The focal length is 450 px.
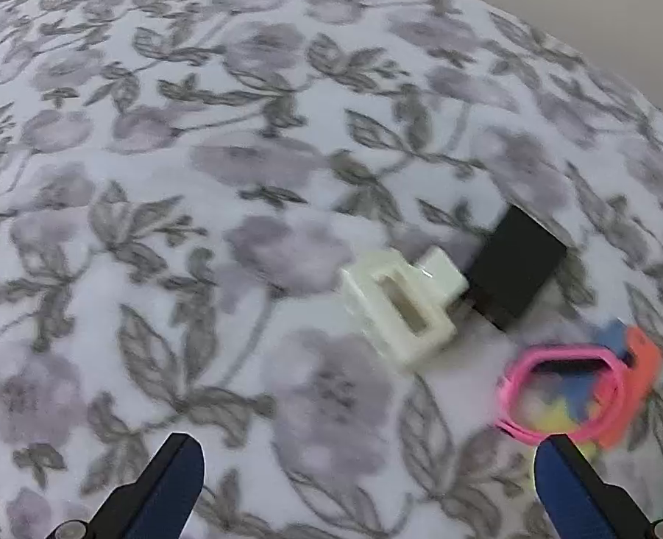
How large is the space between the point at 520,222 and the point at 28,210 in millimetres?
293

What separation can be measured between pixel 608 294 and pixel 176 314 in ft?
0.80

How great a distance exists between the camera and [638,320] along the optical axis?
8.98 inches

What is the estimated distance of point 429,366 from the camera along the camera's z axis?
213 mm

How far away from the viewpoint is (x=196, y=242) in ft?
0.77

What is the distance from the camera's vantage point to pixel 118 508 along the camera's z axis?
74mm

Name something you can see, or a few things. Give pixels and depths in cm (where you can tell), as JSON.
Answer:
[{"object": "pink bracelet", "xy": [564, 395]}, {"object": "floral bedspread", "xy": [147, 265], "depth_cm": 22.8}, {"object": "black charger block", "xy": [516, 279], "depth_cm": 20.7}]

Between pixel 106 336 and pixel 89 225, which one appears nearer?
pixel 106 336

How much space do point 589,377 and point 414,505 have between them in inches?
4.22

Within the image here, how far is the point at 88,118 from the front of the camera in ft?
0.91

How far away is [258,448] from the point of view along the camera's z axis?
0.632ft

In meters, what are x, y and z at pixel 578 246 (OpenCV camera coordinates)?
(0.149, -0.017, 0.247)

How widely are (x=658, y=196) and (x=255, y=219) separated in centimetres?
28.5

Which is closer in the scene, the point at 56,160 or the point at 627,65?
the point at 56,160

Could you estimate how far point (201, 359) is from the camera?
0.21 meters

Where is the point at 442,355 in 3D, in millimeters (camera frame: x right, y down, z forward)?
(55, 42, 216)

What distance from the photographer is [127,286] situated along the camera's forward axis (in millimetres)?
223

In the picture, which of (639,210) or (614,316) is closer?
(614,316)
